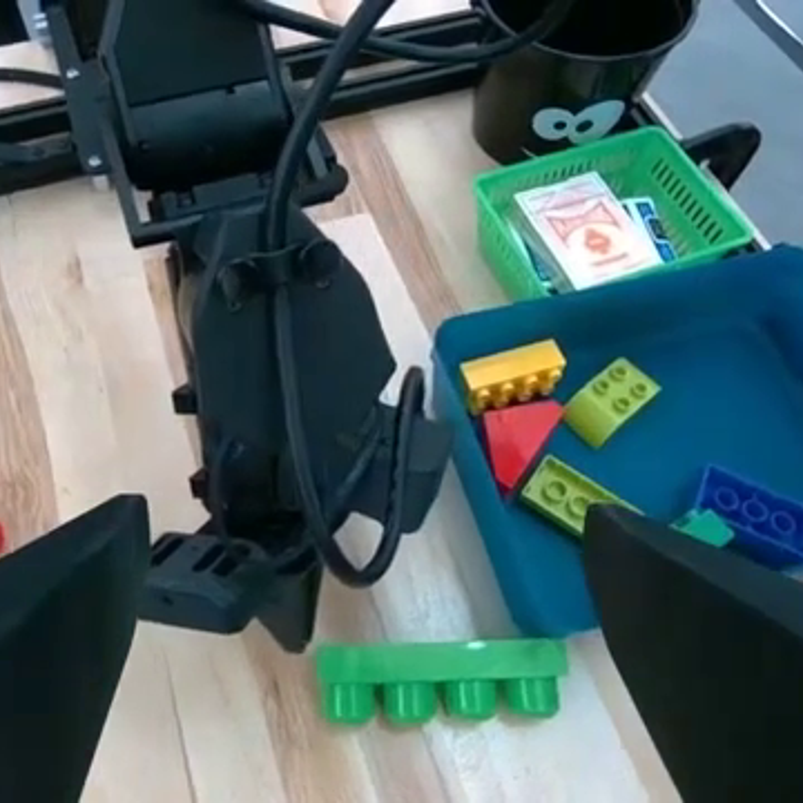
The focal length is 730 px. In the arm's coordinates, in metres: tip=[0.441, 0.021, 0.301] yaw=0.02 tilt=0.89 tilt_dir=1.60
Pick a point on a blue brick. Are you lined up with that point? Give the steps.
Blue brick: pixel (750, 511)
Spot straight below the gripper: (329, 744)
Error right in the image ≈ 0.246 m
Error up in the image ≈ 0.119 m
Image right, in the arm's axes = (cos(yaw), sin(yaw)) = (cos(0.02), sin(0.02)) = (1.000, 0.020)
Image up, in the arm's axes = (-sin(yaw), cos(yaw)) = (-0.020, 1.000)
Move = error right × image right + error up × image up = 0.246 × (1.000, 0.020) + 0.119 × (-0.020, 1.000) = (0.244, 0.124) m
New position = tip + move = (0.441, 0.021) + (0.244, 0.124) = (0.685, 0.145) m
Distance to move = √(0.244² + 0.124²) = 0.274 m
Lined up (within 0.02 m)? 0.274 ≥ 0.02, so no
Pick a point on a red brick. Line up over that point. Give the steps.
Red brick: pixel (525, 433)
Spot straight below the gripper: (329, 744)
Error right in the image ≈ 0.117 m
Error up in the image ≈ 0.161 m
Image right, in the arm's axes = (cos(yaw), sin(yaw)) = (cos(0.02), sin(0.02)) = (1.000, 0.020)
Image up, in the arm's axes = (-sin(yaw), cos(yaw)) = (-0.020, 1.000)
Move = error right × image right + error up × image up = 0.117 × (1.000, 0.020) + 0.161 × (-0.020, 1.000) = (0.114, 0.163) m
New position = tip + move = (0.441, 0.021) + (0.114, 0.163) = (0.555, 0.184) m
Distance to move = √(0.114² + 0.163²) = 0.199 m
Lined up already (within 0.02 m)? 0.199 ≥ 0.02, so no
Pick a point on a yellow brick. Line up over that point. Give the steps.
Yellow brick: pixel (511, 373)
Spot straight below the gripper: (329, 744)
Error right in the image ≈ 0.115 m
Error up in the image ≈ 0.202 m
Image right, in the arm's axes = (cos(yaw), sin(yaw)) = (cos(0.02), sin(0.02)) = (1.000, 0.020)
Image up, in the arm's axes = (-sin(yaw), cos(yaw)) = (-0.020, 1.000)
Move = error right × image right + error up × image up = 0.115 × (1.000, 0.020) + 0.202 × (-0.020, 1.000) = (0.111, 0.204) m
New position = tip + move = (0.441, 0.021) + (0.111, 0.204) = (0.552, 0.225) m
Distance to move = √(0.111² + 0.204²) = 0.232 m
Lined up already (within 0.02 m)? 0.232 ≥ 0.02, so no
